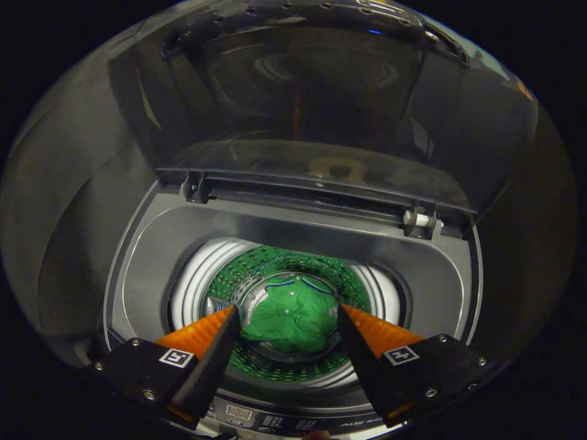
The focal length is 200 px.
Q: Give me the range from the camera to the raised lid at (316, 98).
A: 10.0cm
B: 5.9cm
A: A
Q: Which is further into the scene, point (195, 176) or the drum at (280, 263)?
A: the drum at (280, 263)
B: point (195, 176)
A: A
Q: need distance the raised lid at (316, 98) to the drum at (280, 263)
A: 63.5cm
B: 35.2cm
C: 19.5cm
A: C
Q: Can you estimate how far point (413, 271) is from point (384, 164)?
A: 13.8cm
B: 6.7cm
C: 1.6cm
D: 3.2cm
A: A
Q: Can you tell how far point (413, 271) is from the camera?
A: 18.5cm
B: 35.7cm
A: A
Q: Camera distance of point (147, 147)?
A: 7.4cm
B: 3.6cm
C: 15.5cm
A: C
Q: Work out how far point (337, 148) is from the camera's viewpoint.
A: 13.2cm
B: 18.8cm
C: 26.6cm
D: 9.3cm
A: A
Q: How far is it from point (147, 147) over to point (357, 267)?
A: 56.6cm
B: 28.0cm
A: B
